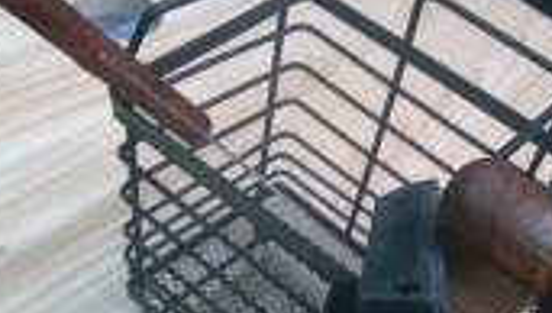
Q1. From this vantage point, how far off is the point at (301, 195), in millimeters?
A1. Estimated at 344 mm.

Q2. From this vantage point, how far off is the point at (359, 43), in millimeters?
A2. Estimated at 445 mm.

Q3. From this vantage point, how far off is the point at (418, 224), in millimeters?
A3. Estimated at 94 mm.

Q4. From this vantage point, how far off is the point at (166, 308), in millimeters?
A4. Estimated at 287 mm.

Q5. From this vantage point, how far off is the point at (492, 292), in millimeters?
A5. Estimated at 91 mm.

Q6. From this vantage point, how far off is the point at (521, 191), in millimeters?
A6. Estimated at 84 mm.

